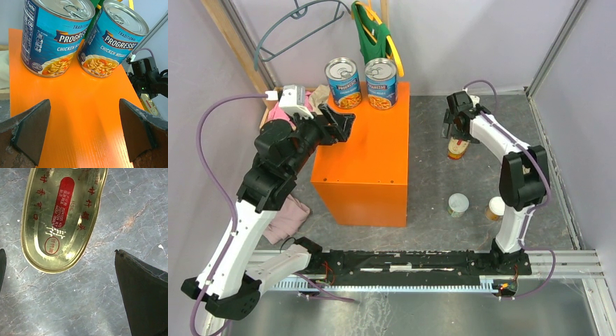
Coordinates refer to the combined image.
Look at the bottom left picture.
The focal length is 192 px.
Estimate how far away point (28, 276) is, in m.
0.252
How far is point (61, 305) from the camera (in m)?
0.268
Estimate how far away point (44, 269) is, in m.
0.201
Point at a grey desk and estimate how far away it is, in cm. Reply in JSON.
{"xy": [160, 190], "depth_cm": 22.8}
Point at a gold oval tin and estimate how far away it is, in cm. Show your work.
Location: (65, 194)
Opposite edges: (27, 187), (99, 204)
Size in pixels = sqrt((99 - 27)^2 + (204 - 187)^2) = 74 px
Physical size: about 7.1 cm
Depth = focal length * physical size / size in pixels = 192 * 7.1 / 74 = 18.4 cm
